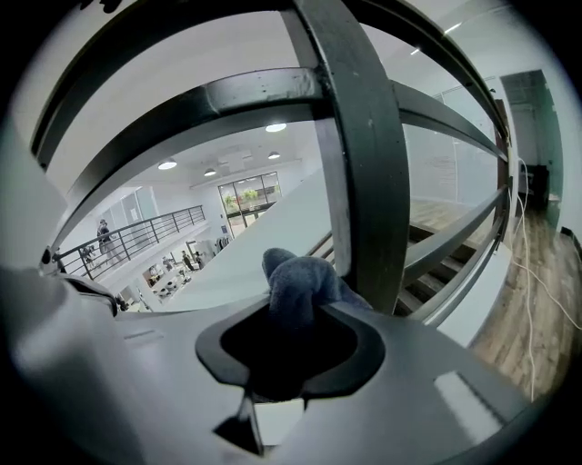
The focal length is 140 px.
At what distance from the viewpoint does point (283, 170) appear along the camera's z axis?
6.869m

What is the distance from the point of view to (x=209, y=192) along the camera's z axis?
21.016ft

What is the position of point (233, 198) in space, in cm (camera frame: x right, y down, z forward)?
(-329.7, -164.7, 693.5)

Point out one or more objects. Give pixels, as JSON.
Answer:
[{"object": "cloth", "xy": [300, 282]}]

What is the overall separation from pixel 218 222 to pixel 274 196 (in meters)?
3.339

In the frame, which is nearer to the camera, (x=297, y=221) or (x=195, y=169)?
(x=297, y=221)

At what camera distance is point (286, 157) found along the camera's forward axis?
6.410 meters

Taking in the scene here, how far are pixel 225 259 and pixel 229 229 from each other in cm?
622.9

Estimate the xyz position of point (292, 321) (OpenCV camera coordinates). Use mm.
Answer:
(-1, 59, 77)

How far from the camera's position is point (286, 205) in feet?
4.981

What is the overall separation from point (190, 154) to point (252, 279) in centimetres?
567.3

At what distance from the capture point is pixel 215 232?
22.757 ft

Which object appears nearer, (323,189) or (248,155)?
(323,189)

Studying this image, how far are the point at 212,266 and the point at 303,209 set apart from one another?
1.368 metres

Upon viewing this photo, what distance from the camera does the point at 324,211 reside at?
5.159ft

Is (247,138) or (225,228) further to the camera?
(225,228)

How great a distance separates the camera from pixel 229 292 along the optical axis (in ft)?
5.587

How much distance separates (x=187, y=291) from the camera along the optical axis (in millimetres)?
1629
